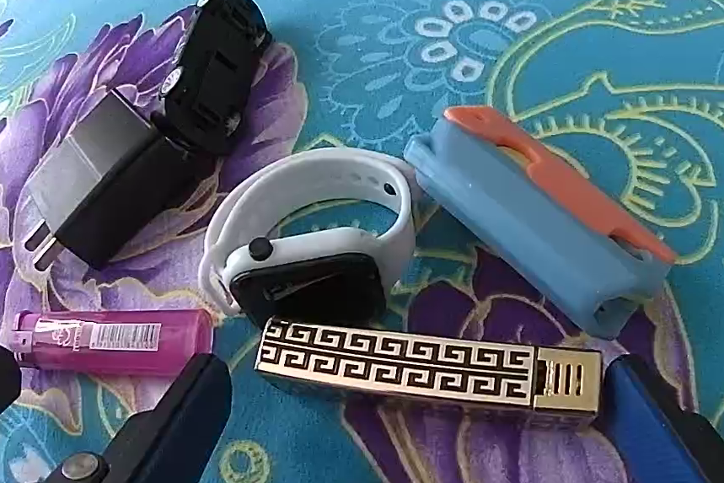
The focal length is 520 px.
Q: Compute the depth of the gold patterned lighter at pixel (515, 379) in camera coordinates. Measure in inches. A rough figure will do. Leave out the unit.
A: 4
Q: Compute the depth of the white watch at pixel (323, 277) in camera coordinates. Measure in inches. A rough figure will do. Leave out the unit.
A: 5
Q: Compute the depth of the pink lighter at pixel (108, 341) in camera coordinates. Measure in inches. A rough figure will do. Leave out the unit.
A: 5
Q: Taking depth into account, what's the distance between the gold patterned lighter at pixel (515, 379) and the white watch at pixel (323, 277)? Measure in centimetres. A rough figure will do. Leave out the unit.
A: 5
